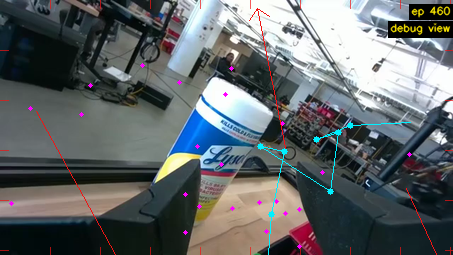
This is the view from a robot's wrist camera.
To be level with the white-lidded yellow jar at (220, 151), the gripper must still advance 171 mm.
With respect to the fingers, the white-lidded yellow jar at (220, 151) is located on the left.
